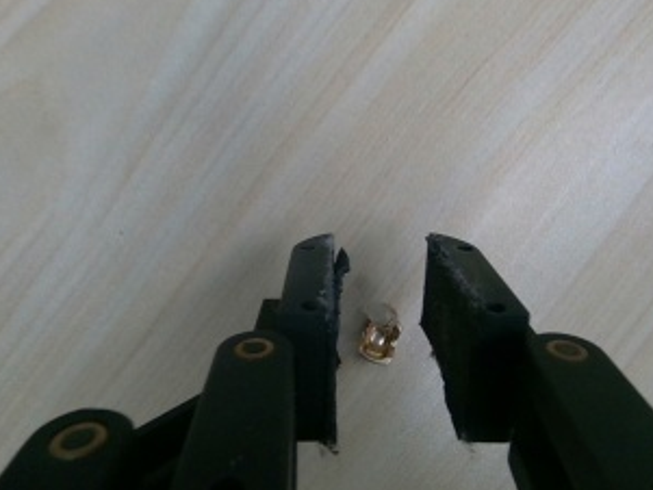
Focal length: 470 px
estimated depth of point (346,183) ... 12.8 cm
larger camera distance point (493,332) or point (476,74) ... Point (476,74)
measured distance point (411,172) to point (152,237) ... 7.1 cm
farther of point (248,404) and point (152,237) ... Point (152,237)
